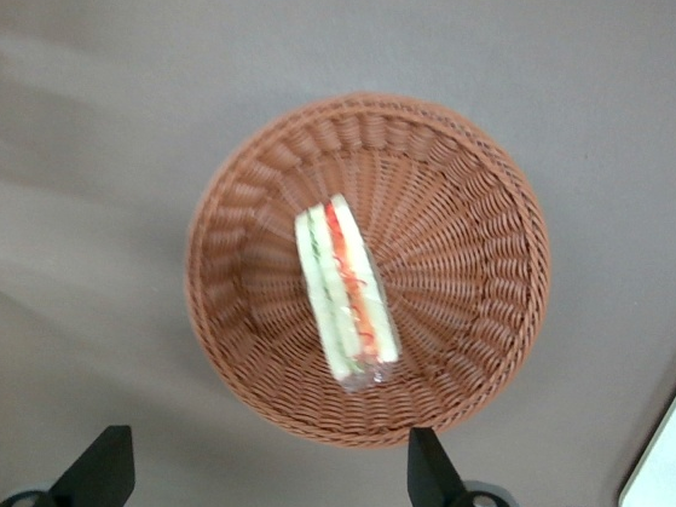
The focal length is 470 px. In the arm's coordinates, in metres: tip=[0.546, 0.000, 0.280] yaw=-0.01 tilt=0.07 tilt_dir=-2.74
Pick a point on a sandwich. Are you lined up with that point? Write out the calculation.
Sandwich: pixel (345, 295)
Where the gripper would land: (307, 305)
Error right in the image ≈ 0.027 m
Error up in the image ≈ 0.009 m
Image right, in the arm's axes = (cos(yaw), sin(yaw)) = (cos(-0.01), sin(-0.01)) = (1.000, -0.010)
Image up, in the arm's axes = (-sin(yaw), cos(yaw)) = (0.010, 1.000)
Move = error right × image right + error up × image up = 0.027 × (1.000, -0.010) + 0.009 × (0.010, 1.000) = (0.027, 0.009) m
Target = tip + move = (0.546, 0.000) + (0.027, 0.009) = (0.573, 0.009) m
Length of the move = √(0.027² + 0.009²) = 0.028 m
Lined up (within 0.02 m)? 0.028 ≥ 0.02, so no
